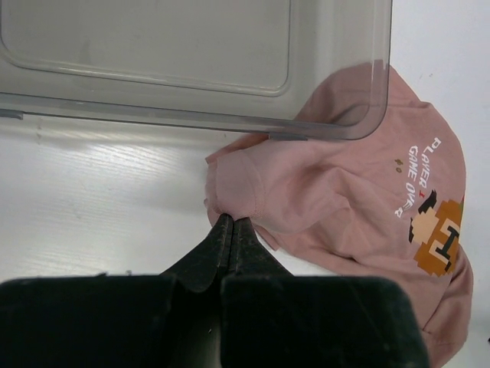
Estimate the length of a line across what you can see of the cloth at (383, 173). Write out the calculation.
True size ≈ 25.7 cm
Edges: (325, 267), (429, 103)
Size in pixels = √((429 - 325)² + (267 - 103)²) = 194 px
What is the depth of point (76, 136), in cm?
29.5
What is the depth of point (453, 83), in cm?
42.7
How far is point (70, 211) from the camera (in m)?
0.294
